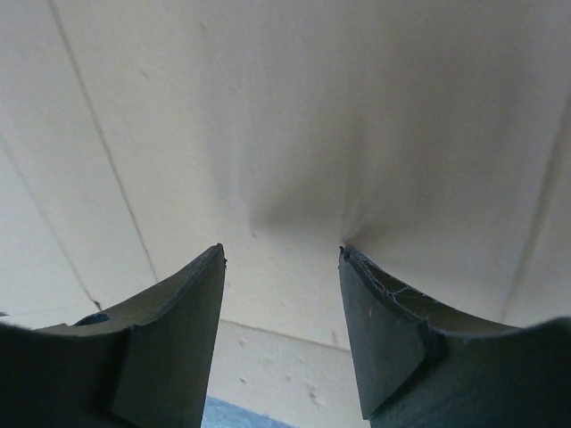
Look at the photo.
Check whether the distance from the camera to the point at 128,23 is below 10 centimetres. No.
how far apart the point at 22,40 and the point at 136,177 The distance is about 8.1 centimetres.
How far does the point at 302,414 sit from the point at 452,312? Best guess: 18.6 centimetres.
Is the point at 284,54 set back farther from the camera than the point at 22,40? No.
